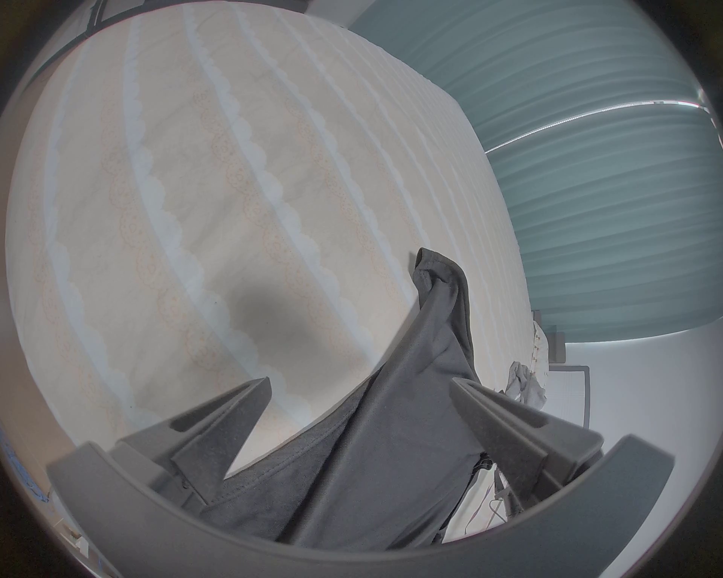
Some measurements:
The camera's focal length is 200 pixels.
Say the depth of the point at 404,297.
20.3 centimetres
Range to the point at 211,305?
9.8 centimetres
Please tell me whether the point at 229,312 or the point at 313,181 is farther from the camera.
the point at 313,181
depth of the point at 260,211
12.1 centimetres
Next, the distance between the point at 211,305 and the point at 313,181.
12.3 centimetres
